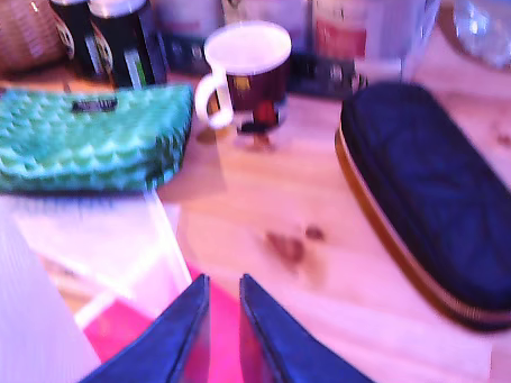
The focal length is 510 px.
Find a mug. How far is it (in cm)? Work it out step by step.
Location: (247, 52)
Edges: (238, 117), (248, 21)
Apparent size = √((248 − 238)² + (117 − 21)²) = 97 px
Actual size ≈ 9.8 cm
Distance from the camera = focal length × actual size / apparent size = 510 × 9.8 / 97 = 51.5 cm
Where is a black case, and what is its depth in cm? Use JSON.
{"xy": [470, 245], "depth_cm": 33.1}
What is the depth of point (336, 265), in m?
0.39
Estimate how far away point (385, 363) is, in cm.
33.0
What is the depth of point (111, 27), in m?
0.52
